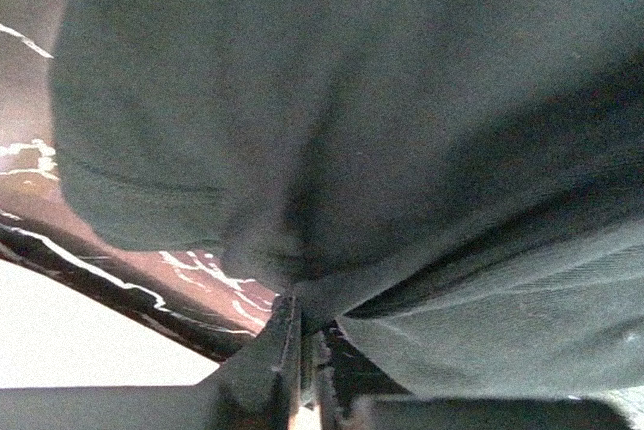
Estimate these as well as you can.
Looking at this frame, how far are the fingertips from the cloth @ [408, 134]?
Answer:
6.2 centimeters
